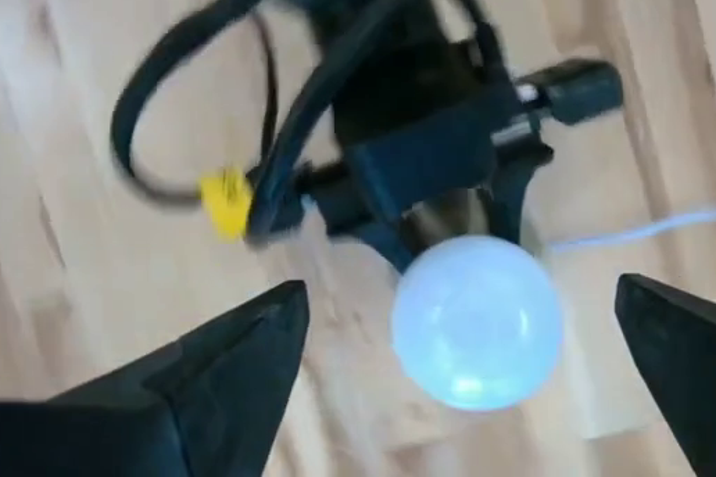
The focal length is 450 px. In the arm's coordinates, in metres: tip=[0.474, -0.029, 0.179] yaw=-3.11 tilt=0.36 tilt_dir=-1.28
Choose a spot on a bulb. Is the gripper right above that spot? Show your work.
Bulb: pixel (478, 326)
Spot straight below the gripper: (465, 276)
Error right in the picture ≈ 0.004 m
Error up in the picture ≈ -0.017 m
Picture right, in the arm's axes = (cos(yaw), sin(yaw)) = (cos(-3.11), sin(-3.11)) = (-1.000, -0.032)
Picture up, in the arm's axes = (-sin(yaw), cos(yaw)) = (0.032, -1.000)
Move = error right × picture right + error up × picture up = 0.004 × (-1.000, -0.032) + (-0.017) × (0.032, -1.000) = (-0.005, 0.017) m
Target = tip + move = (0.474, -0.029) + (-0.005, 0.017) = (0.469, -0.012) m
Length of the move = √((-0.005)² + 0.017²) = 0.018 m
Lined up (within 0.02 m)? 0.018 < 0.02, so yes
